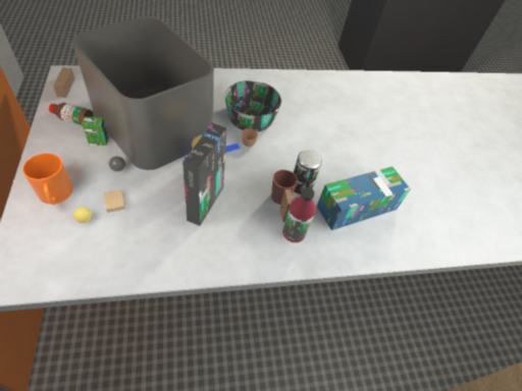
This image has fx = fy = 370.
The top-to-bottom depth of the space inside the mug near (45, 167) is 9.4 centimetres.
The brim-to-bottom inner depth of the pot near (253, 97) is 7.2 centimetres.
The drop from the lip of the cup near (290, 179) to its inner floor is 7.4 centimetres.
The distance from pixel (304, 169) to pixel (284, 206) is 10.9 centimetres.
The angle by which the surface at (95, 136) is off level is 90 deg.
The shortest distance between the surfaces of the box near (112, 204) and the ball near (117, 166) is 6.4 centimetres.
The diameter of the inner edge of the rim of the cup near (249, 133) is 4.7 centimetres.
